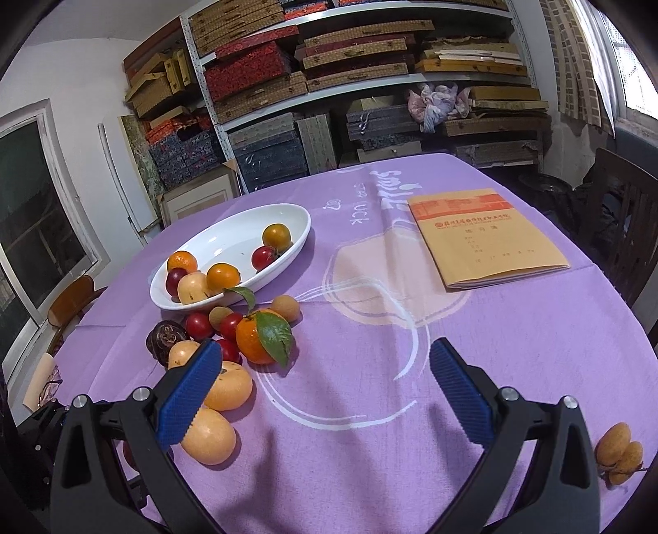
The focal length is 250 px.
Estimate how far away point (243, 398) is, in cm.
15.8
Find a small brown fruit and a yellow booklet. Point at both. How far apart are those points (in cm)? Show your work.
Small brown fruit: pixel (284, 304), depth ≈ 22.0 cm
Yellow booklet: pixel (480, 242), depth ≈ 23.7 cm
Difference across the image ≈ 21.5 cm
Depth difference = 23.7 - 22.0 = 1.7 cm
Straight-line distance = sqrt(difference across the image^2 + depth difference^2) = sqrt(21.5^2 + 1.7^2) = 21.6 cm
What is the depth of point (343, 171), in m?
0.637
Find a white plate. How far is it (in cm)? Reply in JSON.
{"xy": [231, 240], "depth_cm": 41.9}
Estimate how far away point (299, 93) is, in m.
1.055
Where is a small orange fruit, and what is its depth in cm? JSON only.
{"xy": [181, 258], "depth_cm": 31.9}
